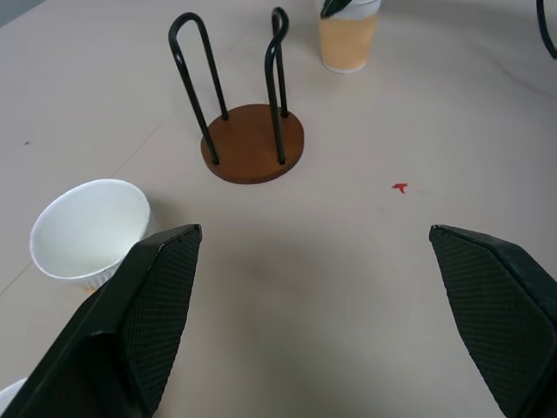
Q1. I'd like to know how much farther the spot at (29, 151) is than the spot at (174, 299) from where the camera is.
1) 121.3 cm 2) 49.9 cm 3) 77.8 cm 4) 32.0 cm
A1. 4

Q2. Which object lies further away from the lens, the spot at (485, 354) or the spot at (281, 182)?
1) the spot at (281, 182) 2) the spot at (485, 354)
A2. 1

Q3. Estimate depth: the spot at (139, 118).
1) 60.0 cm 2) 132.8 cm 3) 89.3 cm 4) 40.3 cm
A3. 4

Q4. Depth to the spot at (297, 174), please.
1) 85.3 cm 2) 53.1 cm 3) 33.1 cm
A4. 3

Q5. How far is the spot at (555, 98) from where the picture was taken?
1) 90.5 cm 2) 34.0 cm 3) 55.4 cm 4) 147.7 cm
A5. 2

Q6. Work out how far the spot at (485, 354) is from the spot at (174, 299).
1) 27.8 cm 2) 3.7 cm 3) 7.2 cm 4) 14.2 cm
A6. 3

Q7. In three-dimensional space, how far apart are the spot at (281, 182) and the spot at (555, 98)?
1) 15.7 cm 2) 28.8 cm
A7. 2

